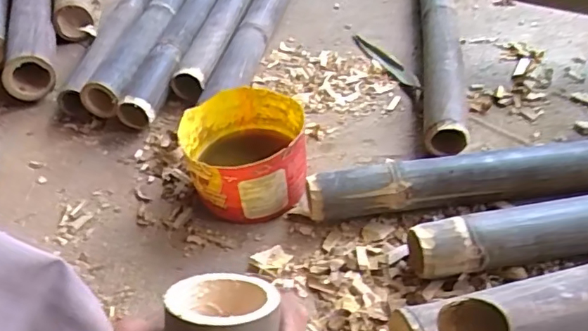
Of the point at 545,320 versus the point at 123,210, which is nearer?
the point at 545,320

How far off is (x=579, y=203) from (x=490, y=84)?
0.294m

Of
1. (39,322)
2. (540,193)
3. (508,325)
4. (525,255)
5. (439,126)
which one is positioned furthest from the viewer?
(439,126)

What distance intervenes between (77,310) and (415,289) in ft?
1.279

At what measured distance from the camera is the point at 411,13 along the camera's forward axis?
89.6 centimetres

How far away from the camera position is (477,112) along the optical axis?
0.719 meters

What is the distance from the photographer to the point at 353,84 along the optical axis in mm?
803

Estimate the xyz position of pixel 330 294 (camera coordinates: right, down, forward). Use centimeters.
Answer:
(3.8, 13.5, 54.7)

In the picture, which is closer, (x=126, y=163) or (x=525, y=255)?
(x=525, y=255)

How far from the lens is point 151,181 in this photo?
0.703m

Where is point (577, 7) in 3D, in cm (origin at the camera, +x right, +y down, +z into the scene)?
(39.1, -21.8, 72.0)

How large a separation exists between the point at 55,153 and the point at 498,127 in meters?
0.636

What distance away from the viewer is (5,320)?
20.2 cm

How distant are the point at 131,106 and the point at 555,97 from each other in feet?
1.954

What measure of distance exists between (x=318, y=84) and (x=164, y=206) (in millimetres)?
308

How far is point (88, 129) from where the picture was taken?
0.790 meters

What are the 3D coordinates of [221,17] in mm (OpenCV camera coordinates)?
(-124, -253, 893)

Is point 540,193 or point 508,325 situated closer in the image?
point 508,325

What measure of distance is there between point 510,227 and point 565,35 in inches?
17.72

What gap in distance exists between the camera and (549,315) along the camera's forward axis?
434 millimetres

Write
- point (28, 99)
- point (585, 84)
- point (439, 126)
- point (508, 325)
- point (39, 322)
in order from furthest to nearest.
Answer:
point (28, 99), point (585, 84), point (439, 126), point (508, 325), point (39, 322)

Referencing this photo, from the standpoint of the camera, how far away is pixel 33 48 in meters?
0.826

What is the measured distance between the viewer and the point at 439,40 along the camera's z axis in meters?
0.733
